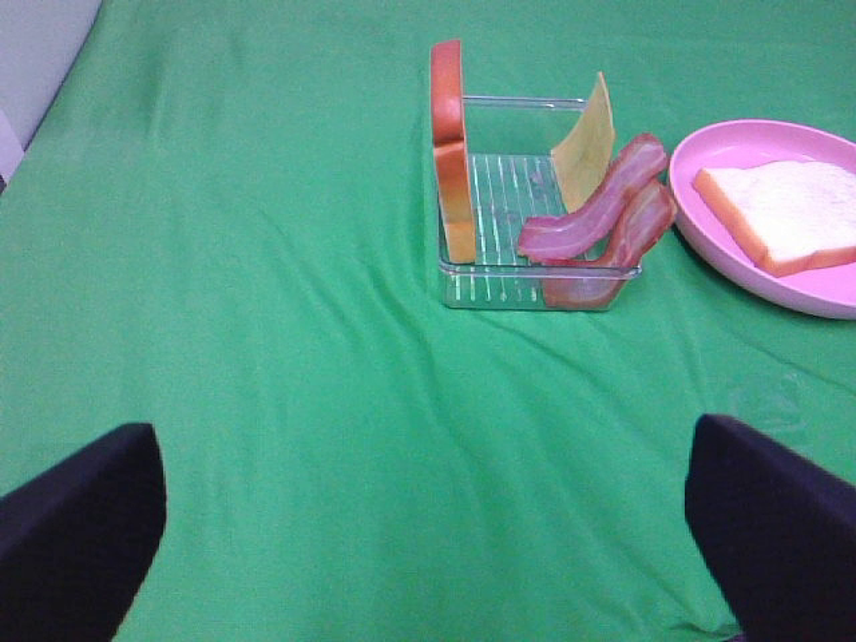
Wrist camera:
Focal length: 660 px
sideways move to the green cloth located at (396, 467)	left: 1.4 cm
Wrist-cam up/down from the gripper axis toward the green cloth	down
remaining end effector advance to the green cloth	22.1 cm
